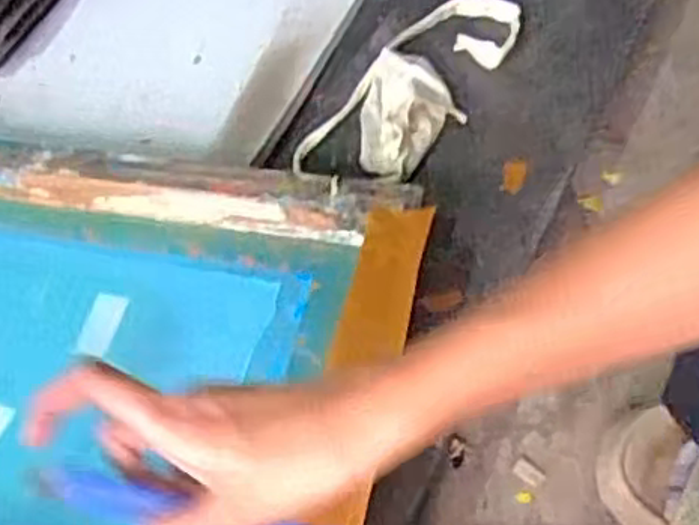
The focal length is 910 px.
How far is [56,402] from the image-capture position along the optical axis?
34.7 cm

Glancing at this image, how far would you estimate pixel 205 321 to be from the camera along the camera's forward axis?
613 mm

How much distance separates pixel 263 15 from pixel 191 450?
0.616 m

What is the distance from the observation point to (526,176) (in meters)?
0.715

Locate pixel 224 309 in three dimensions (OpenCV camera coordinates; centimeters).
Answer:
(-8.6, 3.2, 61.6)

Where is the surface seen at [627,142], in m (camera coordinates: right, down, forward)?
(0.231, -0.101, 0.783)

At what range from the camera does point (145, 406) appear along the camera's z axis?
34.3cm

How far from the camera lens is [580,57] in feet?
2.656

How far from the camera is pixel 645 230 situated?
33.6 cm

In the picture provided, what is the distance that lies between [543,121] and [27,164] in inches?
16.24

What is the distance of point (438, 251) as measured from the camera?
2.104 feet

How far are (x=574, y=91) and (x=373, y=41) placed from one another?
6.92 inches

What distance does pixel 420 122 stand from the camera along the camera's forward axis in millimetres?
713

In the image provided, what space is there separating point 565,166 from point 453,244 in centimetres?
15.5

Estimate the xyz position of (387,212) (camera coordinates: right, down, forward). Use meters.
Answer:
(0.023, -0.032, 0.599)

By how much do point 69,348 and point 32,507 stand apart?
0.118 metres

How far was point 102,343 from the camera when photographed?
1.994ft

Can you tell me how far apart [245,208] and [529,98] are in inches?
10.93
